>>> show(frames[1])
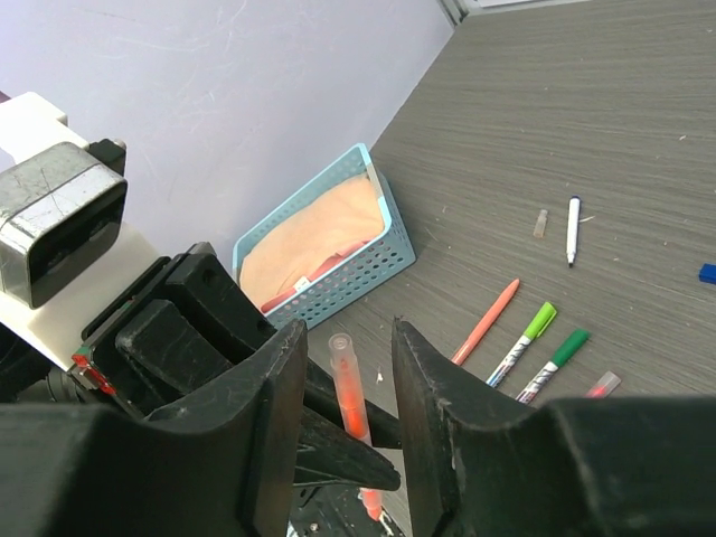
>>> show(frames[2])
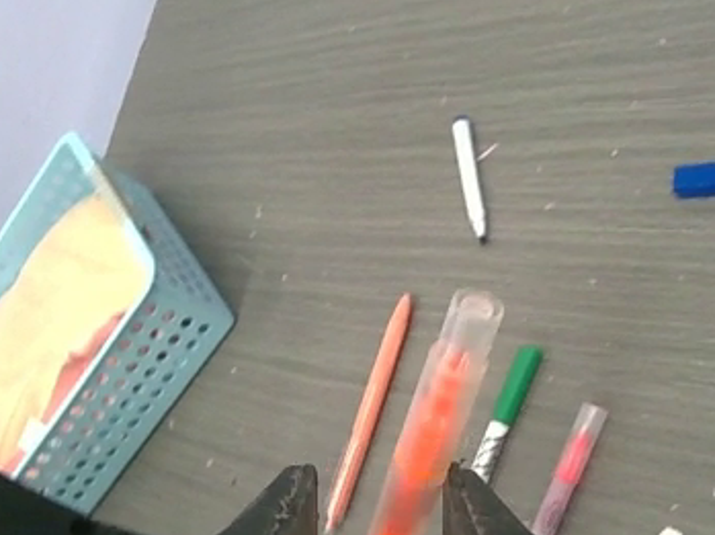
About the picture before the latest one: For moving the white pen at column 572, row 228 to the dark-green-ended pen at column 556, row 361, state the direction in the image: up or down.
down
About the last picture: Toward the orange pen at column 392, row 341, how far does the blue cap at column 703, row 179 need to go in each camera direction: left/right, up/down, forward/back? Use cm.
14.4 cm to the left, 7.0 cm down, 9.4 cm forward
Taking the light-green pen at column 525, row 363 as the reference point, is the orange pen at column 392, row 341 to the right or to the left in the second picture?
left
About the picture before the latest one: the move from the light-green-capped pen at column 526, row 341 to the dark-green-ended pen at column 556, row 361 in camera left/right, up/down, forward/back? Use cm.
1.7 cm to the right, 1.4 cm down, 2.8 cm back
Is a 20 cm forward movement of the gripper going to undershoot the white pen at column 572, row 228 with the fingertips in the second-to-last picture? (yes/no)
yes
